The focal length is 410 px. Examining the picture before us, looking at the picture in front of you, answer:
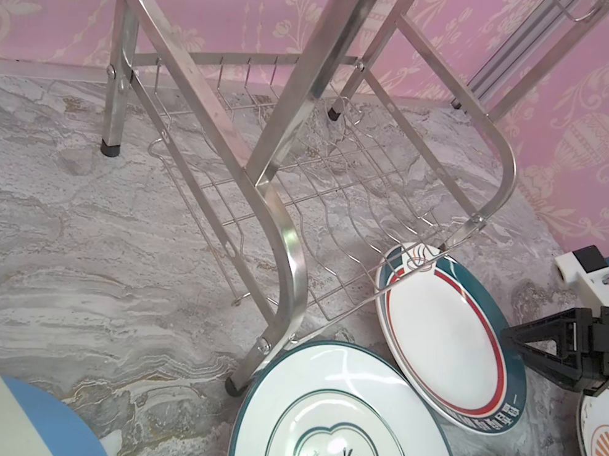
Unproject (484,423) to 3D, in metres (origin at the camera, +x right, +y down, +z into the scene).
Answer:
(0.170, 0.174, 0.385)

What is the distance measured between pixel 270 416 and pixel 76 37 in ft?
1.260

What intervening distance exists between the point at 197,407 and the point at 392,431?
172 mm

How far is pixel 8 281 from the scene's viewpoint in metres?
0.281

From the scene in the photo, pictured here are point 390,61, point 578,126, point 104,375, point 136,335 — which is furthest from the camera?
point 578,126

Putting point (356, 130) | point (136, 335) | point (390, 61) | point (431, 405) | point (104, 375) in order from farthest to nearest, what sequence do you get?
1. point (390, 61)
2. point (356, 130)
3. point (431, 405)
4. point (136, 335)
5. point (104, 375)

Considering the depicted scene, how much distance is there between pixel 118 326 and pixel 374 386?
0.705ft

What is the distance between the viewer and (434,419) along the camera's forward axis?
36.5 centimetres

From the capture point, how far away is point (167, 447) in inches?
10.67

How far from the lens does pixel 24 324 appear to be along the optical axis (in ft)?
0.892

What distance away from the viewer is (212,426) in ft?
0.959

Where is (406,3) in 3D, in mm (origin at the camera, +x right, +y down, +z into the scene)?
(113, -232, 478)

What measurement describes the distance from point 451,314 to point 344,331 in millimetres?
155

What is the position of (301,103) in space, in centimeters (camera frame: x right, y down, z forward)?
(-0.1, -5.1, 19.0)

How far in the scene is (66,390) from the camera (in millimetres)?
262

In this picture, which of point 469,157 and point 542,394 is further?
point 469,157

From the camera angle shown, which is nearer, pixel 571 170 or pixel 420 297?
pixel 420 297

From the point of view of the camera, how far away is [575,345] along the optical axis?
41.8 cm

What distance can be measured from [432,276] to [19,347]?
1.355 feet

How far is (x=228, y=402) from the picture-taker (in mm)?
306

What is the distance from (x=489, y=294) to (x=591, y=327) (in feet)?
0.370

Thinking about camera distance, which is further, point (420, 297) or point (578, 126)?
point (578, 126)

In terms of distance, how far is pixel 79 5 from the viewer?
398 millimetres
